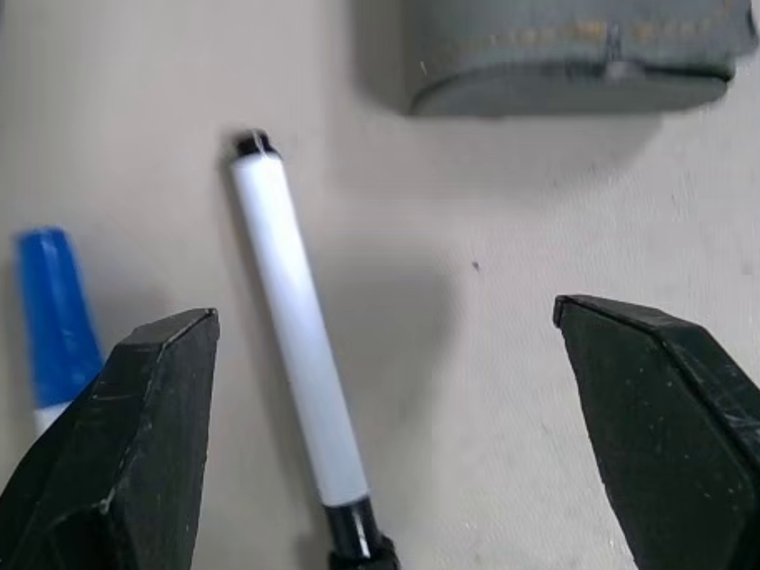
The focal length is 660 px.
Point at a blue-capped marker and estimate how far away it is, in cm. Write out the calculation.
Location: (55, 317)
Endpoints: (25, 333), (91, 324)
Apparent size = √((91 - 25)² + (333 - 324)²) = 67 px
Real size ≈ 1.1 cm
Depth = focal length · real size / apparent size = 660 · 1.1 / 67 = 10.8 cm
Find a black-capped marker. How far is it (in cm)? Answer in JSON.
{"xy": [295, 320], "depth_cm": 12.4}
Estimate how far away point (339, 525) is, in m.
0.122
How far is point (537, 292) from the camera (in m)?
0.134
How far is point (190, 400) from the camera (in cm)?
8.7
